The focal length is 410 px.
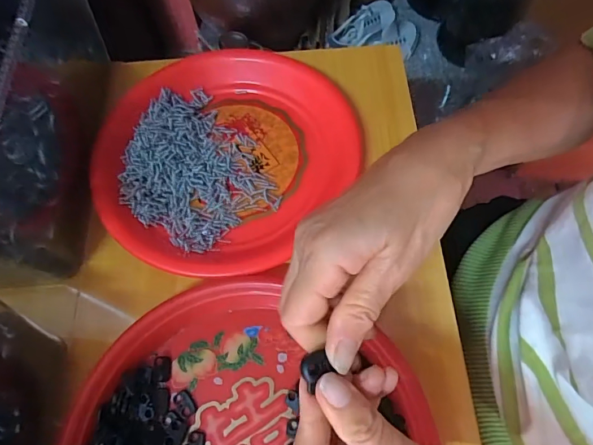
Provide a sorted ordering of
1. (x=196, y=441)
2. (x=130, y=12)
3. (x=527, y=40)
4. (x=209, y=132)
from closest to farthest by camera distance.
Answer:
(x=196, y=441), (x=209, y=132), (x=527, y=40), (x=130, y=12)

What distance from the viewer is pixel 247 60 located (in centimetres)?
41.2

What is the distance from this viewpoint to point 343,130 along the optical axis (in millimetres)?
372

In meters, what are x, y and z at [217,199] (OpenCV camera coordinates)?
(-0.069, -0.021, 0.360)

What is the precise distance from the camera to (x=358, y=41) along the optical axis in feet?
3.19

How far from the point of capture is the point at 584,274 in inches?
9.87

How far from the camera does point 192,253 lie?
337 millimetres

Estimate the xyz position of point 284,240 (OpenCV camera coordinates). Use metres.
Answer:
(-0.010, 0.015, 0.335)

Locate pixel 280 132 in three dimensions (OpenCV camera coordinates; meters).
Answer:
(-0.015, -0.086, 0.393)

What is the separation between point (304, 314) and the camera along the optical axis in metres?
0.20

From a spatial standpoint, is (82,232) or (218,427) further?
(82,232)

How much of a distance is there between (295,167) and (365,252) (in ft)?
0.64

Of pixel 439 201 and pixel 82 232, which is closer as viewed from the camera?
pixel 439 201

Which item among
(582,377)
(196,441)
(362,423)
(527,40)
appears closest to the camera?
(362,423)

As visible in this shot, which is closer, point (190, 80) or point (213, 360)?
point (213, 360)

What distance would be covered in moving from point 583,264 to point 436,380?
0.420 feet

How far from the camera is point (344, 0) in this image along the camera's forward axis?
1.00 metres

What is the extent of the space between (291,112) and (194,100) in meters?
0.10

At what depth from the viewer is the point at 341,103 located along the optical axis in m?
0.39

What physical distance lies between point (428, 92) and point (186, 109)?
71.5 cm

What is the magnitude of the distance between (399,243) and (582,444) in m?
0.20

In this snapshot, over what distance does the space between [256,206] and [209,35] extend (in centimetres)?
88.4

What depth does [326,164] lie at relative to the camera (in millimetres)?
369
